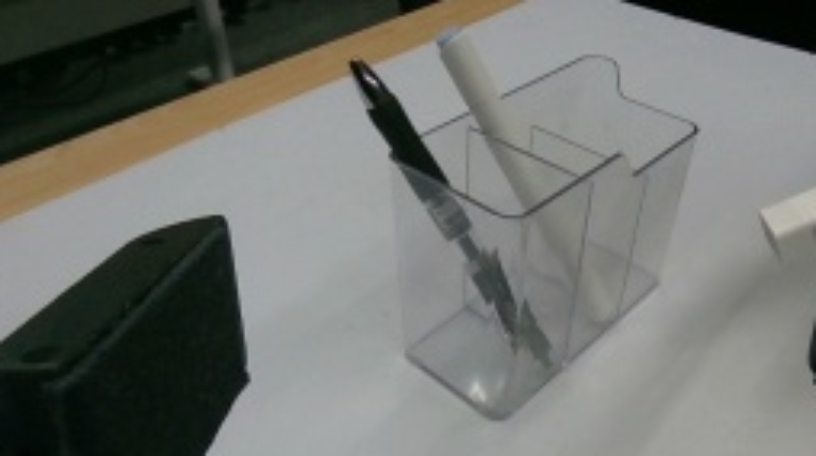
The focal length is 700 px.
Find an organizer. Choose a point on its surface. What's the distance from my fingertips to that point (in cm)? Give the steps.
Where the fingertips would meet: at (509, 252), depth ≈ 10.8 cm
Organizer: at (570, 194), depth ≈ 23.5 cm
Ahead = object depth − fingertip depth = 23.5 − 10.8 = 12.7 cm
Right of the fingertips ≈ 2.6 cm
Down from the fingertips ≈ -2.5 cm
Total distance = √(ahead² + right² + down²) = √(12.7² + 2.6² + (-2.5)²) = 13.2 cm
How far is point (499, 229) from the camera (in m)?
0.226
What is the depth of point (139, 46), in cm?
222.5
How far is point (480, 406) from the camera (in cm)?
28.7
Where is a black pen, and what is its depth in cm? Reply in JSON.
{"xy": [387, 114], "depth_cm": 23.6}
